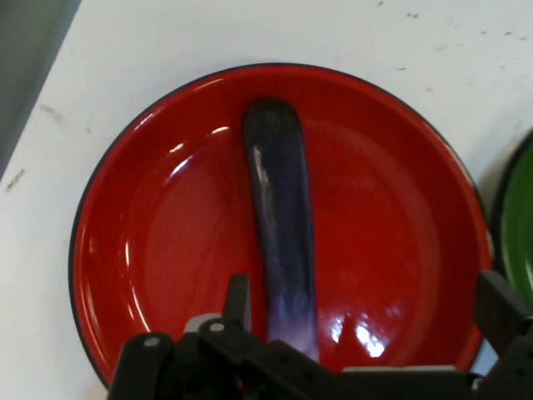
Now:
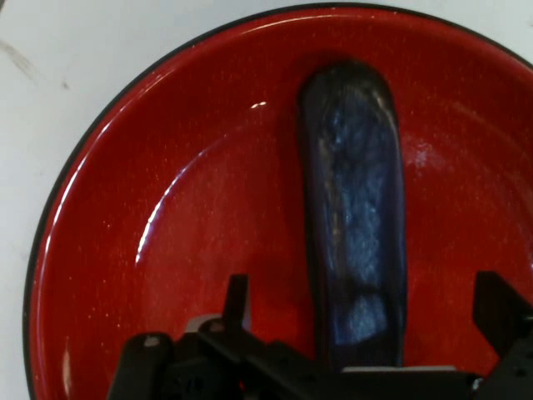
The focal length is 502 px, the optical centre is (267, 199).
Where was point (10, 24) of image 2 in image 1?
[49, 93]
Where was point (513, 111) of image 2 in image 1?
[379, 122]
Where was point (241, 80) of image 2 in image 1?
[203, 116]
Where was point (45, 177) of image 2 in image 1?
[76, 189]
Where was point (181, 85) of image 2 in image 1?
[165, 120]
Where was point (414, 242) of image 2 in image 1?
[326, 213]
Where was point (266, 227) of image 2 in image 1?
[226, 211]
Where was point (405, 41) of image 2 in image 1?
[305, 84]
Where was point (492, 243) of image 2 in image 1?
[377, 210]
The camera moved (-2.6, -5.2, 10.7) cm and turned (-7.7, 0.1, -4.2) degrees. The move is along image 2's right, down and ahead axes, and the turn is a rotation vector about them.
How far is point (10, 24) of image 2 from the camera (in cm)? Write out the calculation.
Match in image 1: (49, 93)
Lens distortion: small
Corrected for the turn = (49, 93) rotated by (7.7, -0.1, 4.2) degrees = (50, 3)
Parallax in x = 50 - 10 = 40 px
Pixels from centre = 50 - 267 = -217 px
Depth = (focal length · move right - pixels from centre · move ahead) / parallax = (502 · (-2.6) - (-217) · 10.7) / 40 = (-1305.2 - (-2321.9)) / 40 = 1016.7 / 40 = 25.4 cm
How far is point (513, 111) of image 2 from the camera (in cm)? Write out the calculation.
Match in image 1: (379, 122)
Lens distortion: small
Corrected for the turn = (379, 122) rotated by (7.7, -0.1, 4.2) degrees = (389, 60)
Parallax in x = 389 - 513 = -124 px
Pixels from centre = 389 - 267 = 122 px
Depth = (focal length · move right - pixels from centre · move ahead) / parallax = (502 · (-2.6) - 122 · 10.7) / (-124) = (-1305.2 - 1305.4) / (-124) = -2610.6 / (-124) = 21.1 cm
